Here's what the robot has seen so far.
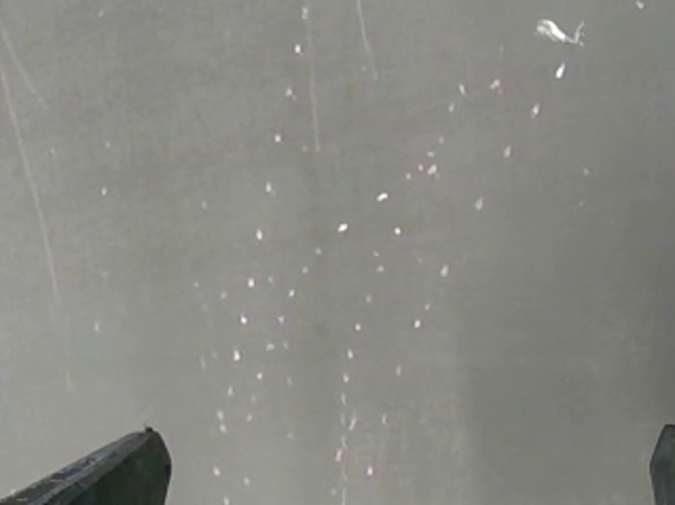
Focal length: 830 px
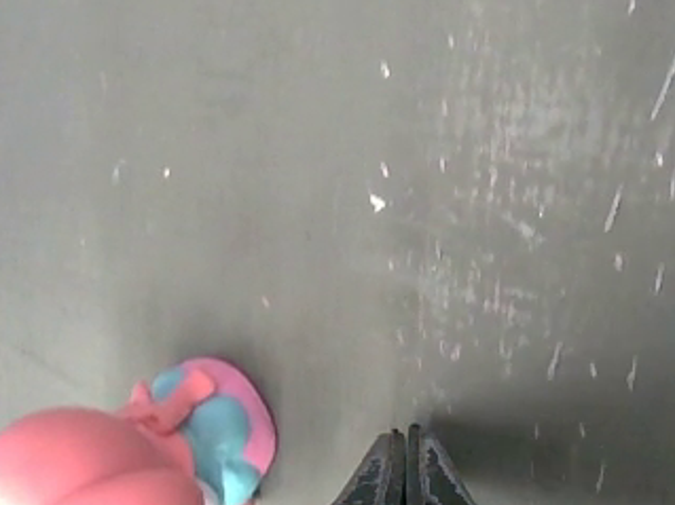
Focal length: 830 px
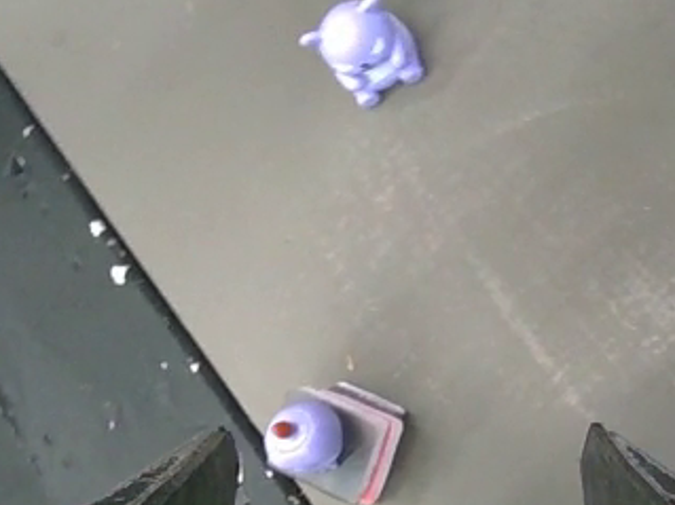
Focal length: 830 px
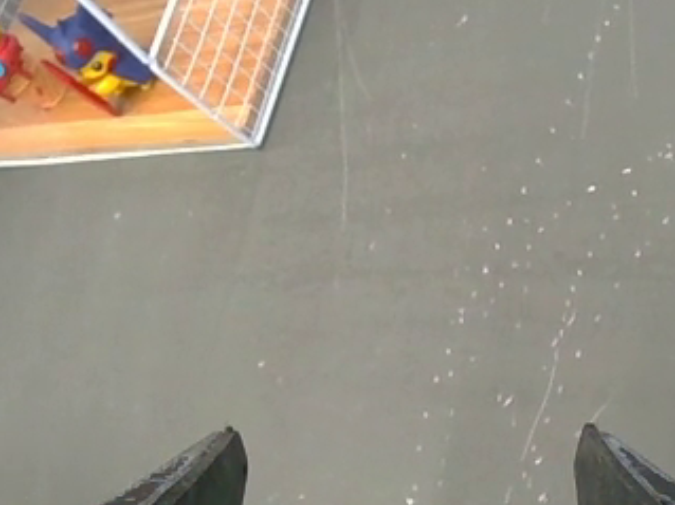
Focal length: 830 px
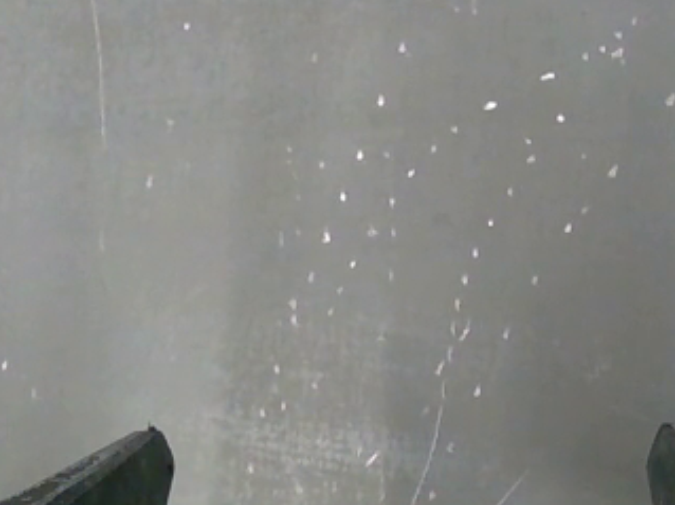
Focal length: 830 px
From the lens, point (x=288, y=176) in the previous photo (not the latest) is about forty-five centimetres away.
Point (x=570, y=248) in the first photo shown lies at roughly twenty-one centimetres from the camera.
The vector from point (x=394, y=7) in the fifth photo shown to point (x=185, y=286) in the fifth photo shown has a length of ten centimetres.
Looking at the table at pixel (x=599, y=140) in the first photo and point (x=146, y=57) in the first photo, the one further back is point (x=146, y=57) in the first photo.
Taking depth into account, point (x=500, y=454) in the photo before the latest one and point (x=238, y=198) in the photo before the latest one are twenty-two centimetres apart.
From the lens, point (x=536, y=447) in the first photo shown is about twenty-one centimetres away.
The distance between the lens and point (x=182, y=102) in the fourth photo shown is fifty-one centimetres.
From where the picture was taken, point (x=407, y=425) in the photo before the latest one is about thirty-four centimetres away.
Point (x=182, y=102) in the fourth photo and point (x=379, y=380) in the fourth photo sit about twenty-three centimetres from each other.
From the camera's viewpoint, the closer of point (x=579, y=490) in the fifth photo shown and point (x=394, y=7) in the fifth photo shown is point (x=579, y=490) in the fifth photo shown.
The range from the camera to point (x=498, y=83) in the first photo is twenty-three centimetres.
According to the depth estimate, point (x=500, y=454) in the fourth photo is thirty-one centimetres from the camera.
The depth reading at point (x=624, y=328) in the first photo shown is twenty centimetres.
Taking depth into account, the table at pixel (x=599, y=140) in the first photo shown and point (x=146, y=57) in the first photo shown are sixteen centimetres apart.
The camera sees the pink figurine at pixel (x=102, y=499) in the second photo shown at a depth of fourteen centimetres.
